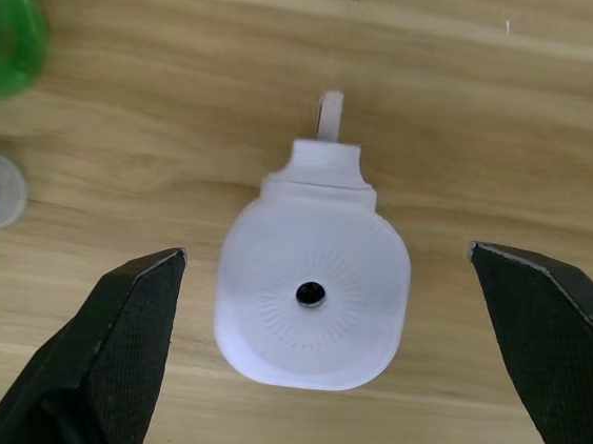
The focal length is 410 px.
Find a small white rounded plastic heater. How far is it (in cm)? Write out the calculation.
Pixel: (314, 295)
Endpoints: (230, 231), (405, 249)
Apparent size = sqrt((405 - 230)^2 + (249 - 231)^2) = 176 px
Actual size: about 4.7 cm
Distance from the camera = focal length * actual size / apparent size = 410 * 4.7 / 176 = 10.9 cm
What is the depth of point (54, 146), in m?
0.155
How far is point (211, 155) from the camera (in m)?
0.158
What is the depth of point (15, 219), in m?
0.157
